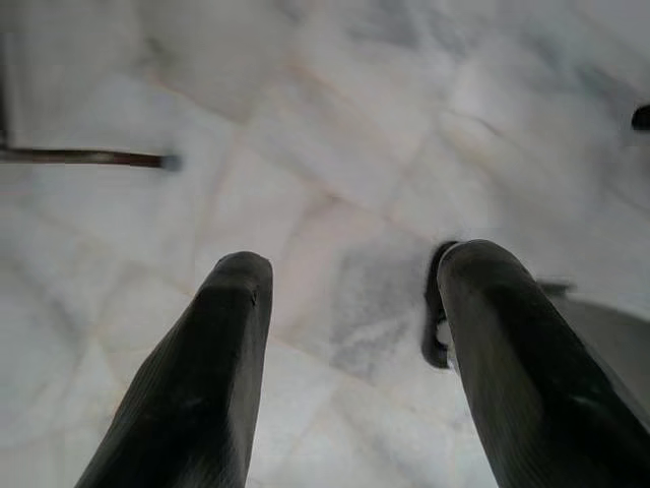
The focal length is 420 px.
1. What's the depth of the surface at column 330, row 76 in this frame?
The depth is 0.647 meters.
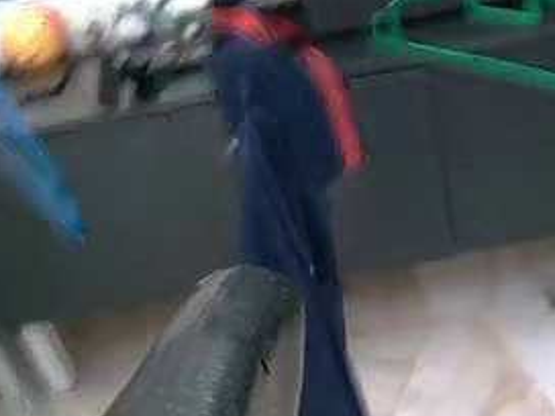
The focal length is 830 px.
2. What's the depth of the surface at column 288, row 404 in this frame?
The depth is 0.095 meters.
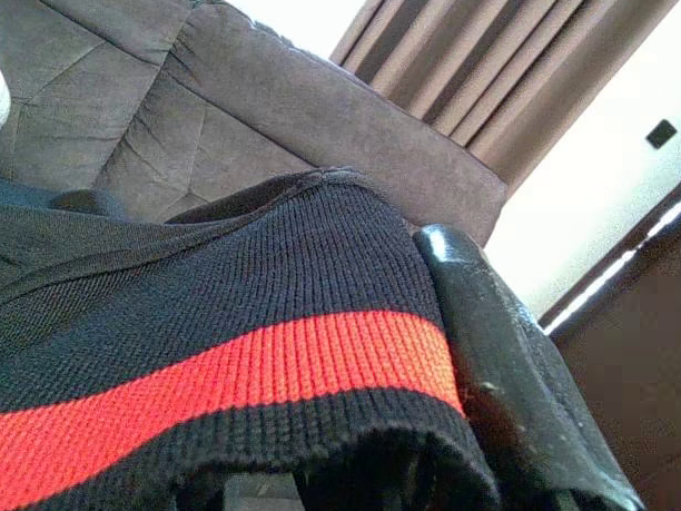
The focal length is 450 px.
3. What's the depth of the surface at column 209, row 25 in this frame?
The depth is 0.863 meters.
